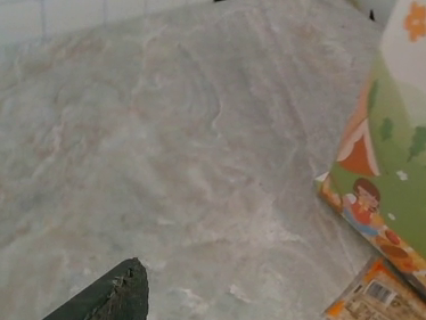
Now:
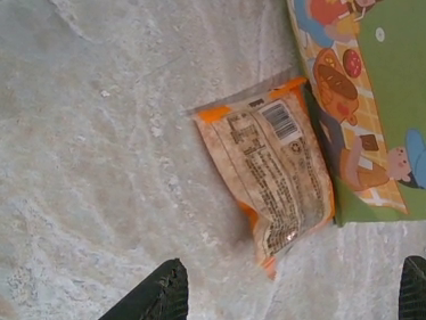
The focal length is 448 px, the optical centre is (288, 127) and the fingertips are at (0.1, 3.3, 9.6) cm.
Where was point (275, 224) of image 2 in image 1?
out of view
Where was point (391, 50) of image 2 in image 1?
[401, 221]
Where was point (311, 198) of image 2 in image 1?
out of view
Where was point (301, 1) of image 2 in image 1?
[351, 218]
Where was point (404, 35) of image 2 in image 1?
[400, 211]
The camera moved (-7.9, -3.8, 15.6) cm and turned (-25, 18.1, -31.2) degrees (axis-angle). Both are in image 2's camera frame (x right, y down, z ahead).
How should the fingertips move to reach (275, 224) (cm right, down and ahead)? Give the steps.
In image 1: out of view, so can't triangulate
Depth ≈ 22.8 cm
Right of the camera = (x - centre x) * depth / focal length = (275 - 288) * 22.8 / 448 = -0.7 cm
Down from the camera = (y - centre y) * depth / focal length = (224 - 127) * 22.8 / 448 = 4.9 cm
Offset = (right, down, depth) - fingertips = (-0.7, 4.9, 22.8) - (0.1, 3.3, 9.6) = (-0.8, 1.6, 13.2) cm
Between the fingers? no
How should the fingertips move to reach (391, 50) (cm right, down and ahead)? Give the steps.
In image 1: (401, 221)
Lens distortion: small
Corrected for the turn = (401, 221) rotated by (25, -18.1, 31.2) degrees = (251, 36)
Shift in x = 251 - 391 = -140 px
Pixels from centre = 251 - 288 = -37 px
Depth = (focal length * move right - pixels from centre * move ahead) / shift = (448 * (-7.9) - (-37) * 15.6) / (-140) = (-3539.2 - (-577.2)) / (-140) = -2962 / (-140) = 21.2 cm
Right of the camera = (x - centre x) * depth / focal length = (391 - 288) * 21.2 / 448 = 4.9 cm
Down from the camera = (y - centre y) * depth / focal length = (50 - 127) * 21.2 / 448 = -3.6 cm
Offset = (right, down, depth) - fingertips = (4.9, -3.6, 21.2) - (0.1, 3.3, 9.6) = (4.8, -6.9, 11.6) cm
Between the fingers? no
